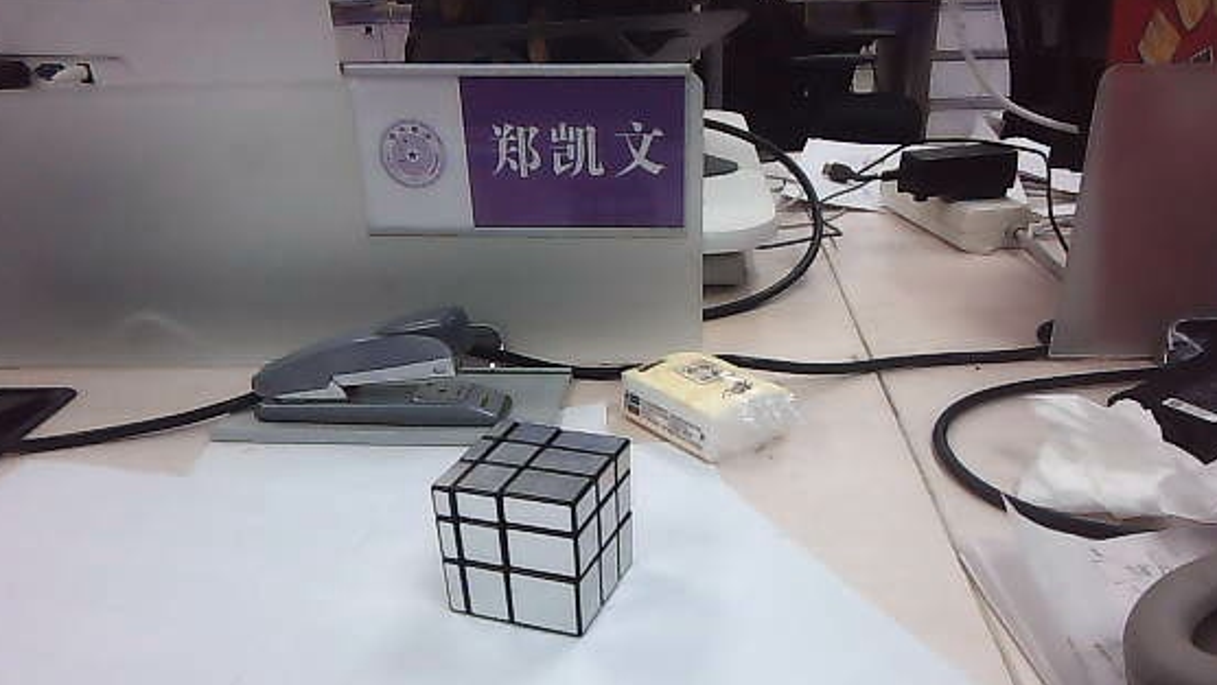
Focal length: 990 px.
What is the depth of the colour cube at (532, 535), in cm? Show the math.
Physical span: about 8.0 cm
Edge pixels: (532, 425), (532, 627)
Span in pixels = 627 - 425 = 202 px
Depth = focal length * physical span / span in pixels = 990 * 8.0 / 202 = 39.2 cm
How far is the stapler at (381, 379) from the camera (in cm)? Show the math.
Physical span: about 5.1 cm
Edge pixels: (381, 327), (381, 423)
Span in pixels = 423 - 327 = 96 px
Depth = focal length * physical span / span in pixels = 990 * 5.1 / 96 = 52.6 cm
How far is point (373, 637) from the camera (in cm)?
37.9
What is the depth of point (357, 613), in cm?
39.2
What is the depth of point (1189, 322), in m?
0.58
